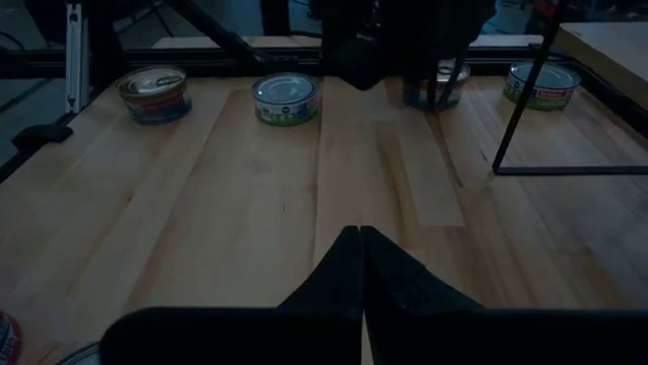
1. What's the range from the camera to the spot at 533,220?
It's about 0.294 metres away.
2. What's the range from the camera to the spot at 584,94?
It's about 0.459 metres away.
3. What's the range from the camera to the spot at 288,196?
It's about 0.323 metres away.
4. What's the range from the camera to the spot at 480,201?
It's about 0.312 metres away.
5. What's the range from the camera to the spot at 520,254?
It's about 0.267 metres away.
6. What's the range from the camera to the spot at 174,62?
It's about 0.530 metres away.
